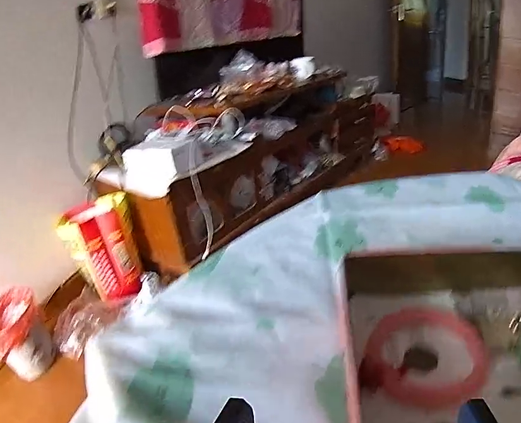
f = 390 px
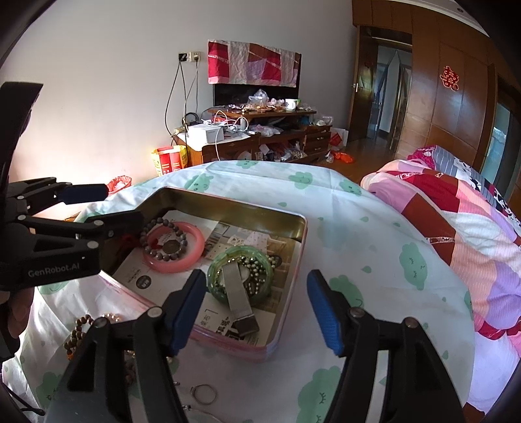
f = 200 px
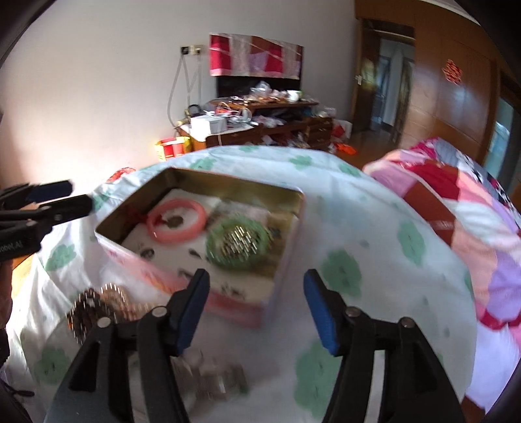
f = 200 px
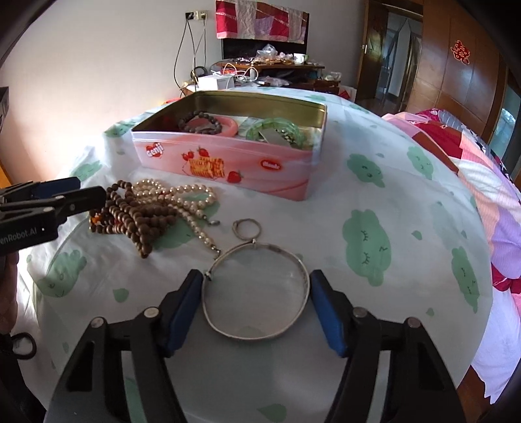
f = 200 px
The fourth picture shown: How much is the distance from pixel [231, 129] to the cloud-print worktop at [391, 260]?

Looks like 0.23 m.

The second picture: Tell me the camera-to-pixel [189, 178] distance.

It's 0.35 m away.

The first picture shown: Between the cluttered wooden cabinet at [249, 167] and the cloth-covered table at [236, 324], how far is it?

I'd say 1.18 m.

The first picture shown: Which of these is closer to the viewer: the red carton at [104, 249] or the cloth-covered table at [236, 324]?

Looks like the cloth-covered table.

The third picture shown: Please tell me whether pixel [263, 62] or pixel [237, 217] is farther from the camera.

I'd go with pixel [263, 62].

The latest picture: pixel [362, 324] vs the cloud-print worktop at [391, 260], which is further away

That's the cloud-print worktop at [391, 260].

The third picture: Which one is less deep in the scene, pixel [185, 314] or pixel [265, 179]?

Pixel [185, 314] is closest.

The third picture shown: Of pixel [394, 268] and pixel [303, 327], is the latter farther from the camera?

no

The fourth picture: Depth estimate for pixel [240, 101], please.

I'd say 0.25 m.

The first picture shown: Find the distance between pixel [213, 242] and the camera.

1.32 m from the camera.

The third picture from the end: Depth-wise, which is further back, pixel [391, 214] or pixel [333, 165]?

The farther one is pixel [333, 165].

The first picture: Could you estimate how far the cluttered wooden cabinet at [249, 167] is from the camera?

It's 1.41 m away.

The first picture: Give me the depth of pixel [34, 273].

Maybe 1.25 m.

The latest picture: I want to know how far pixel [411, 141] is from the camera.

Maybe 0.24 m.

